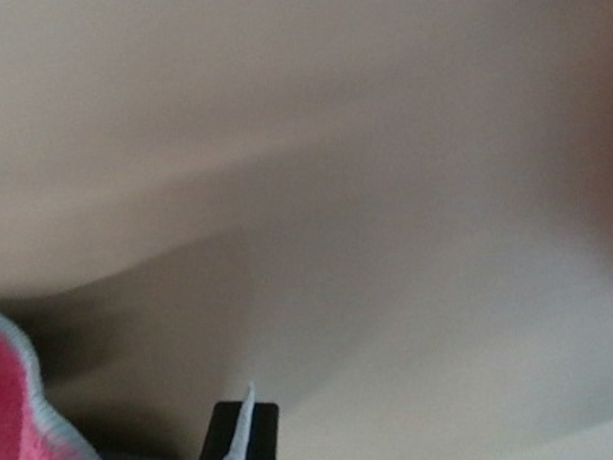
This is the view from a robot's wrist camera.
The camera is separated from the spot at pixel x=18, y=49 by 0.157 metres.
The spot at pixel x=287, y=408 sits 0.262 metres from the camera.
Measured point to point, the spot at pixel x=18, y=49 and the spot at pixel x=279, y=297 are 0.118 metres apart.
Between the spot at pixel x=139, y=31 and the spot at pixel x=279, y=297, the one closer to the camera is the spot at pixel x=139, y=31.
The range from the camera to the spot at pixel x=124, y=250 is 0.199 metres.
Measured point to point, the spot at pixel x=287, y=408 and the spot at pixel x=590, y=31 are 0.179 metres apart.
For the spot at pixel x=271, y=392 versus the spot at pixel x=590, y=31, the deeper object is the spot at pixel x=271, y=392.
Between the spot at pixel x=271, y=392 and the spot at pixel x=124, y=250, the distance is 0.091 metres.
